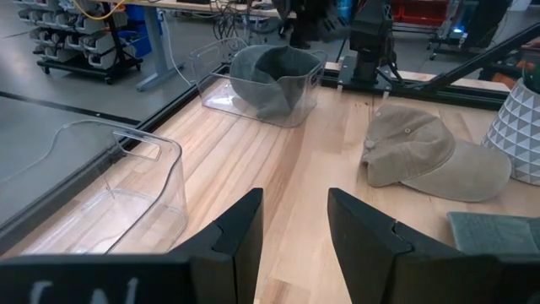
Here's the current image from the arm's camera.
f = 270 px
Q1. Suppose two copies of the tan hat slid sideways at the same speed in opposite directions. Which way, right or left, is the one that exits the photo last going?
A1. Left.

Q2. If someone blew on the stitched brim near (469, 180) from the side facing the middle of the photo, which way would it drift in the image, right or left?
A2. Right.

